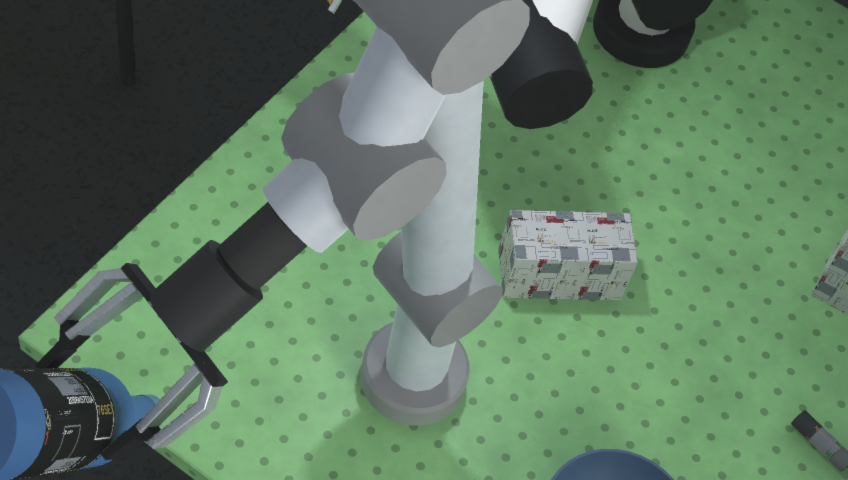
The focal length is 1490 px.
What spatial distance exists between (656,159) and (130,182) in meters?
1.121

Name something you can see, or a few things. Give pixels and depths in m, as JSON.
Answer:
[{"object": "bottle", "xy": [62, 418], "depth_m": 1.020}]

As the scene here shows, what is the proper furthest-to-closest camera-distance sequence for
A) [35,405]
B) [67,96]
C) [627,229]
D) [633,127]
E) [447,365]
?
1. [67,96]
2. [633,127]
3. [627,229]
4. [447,365]
5. [35,405]

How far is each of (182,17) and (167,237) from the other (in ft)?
4.105

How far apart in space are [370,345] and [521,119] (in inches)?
10.75

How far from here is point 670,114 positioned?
5.804 ft

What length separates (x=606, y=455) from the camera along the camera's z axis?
4.785 ft

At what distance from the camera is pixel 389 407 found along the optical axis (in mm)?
1481

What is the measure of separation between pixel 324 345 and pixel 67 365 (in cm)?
25.9

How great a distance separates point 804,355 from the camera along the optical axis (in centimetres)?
160.7

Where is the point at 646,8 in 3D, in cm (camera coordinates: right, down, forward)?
(25.5, -26.6, 171.4)

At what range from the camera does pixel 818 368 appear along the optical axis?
1600 millimetres

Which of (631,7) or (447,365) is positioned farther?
(631,7)

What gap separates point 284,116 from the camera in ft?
5.565

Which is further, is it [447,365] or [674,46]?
[674,46]

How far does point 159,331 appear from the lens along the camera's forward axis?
5.006 feet

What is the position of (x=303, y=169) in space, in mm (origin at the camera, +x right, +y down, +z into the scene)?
(-85, -50, 1057)

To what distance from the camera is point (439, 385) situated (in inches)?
58.74
